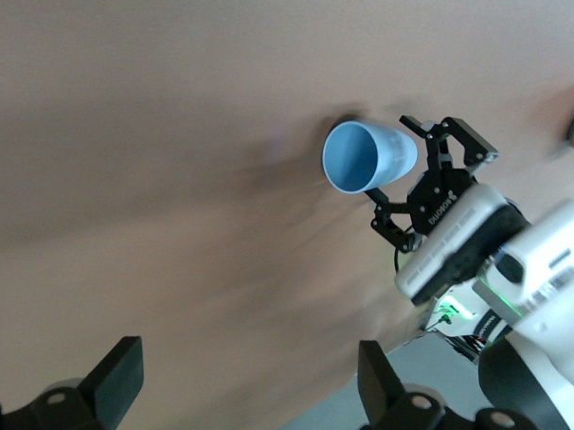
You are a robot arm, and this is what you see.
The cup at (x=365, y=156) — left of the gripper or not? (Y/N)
N
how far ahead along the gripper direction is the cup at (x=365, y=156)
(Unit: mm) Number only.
298
